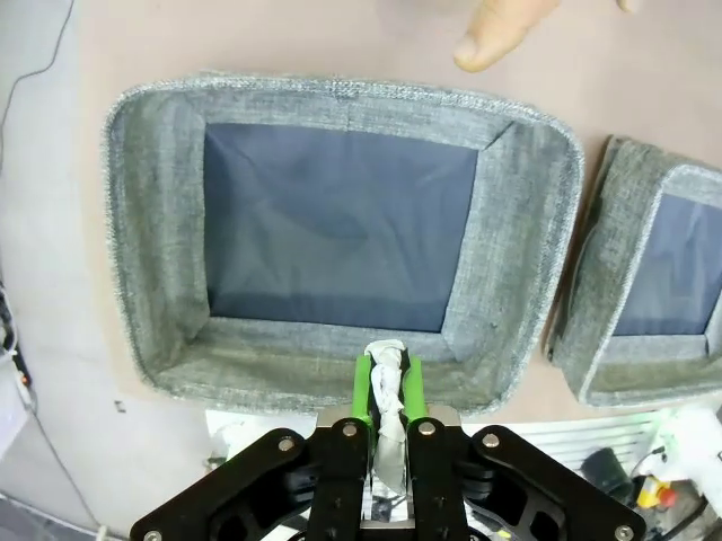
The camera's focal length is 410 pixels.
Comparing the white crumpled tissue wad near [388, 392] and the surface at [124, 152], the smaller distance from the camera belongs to the white crumpled tissue wad near [388, 392].
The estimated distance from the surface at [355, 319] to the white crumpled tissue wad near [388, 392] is 21.5 cm.
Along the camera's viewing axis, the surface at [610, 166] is 27.5 cm out.
